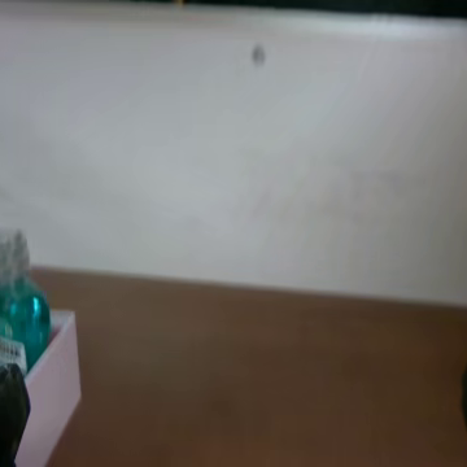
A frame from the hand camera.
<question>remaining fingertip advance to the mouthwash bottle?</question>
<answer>roughly 20.5 centimeters</answer>
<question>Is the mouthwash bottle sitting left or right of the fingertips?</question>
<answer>left</answer>
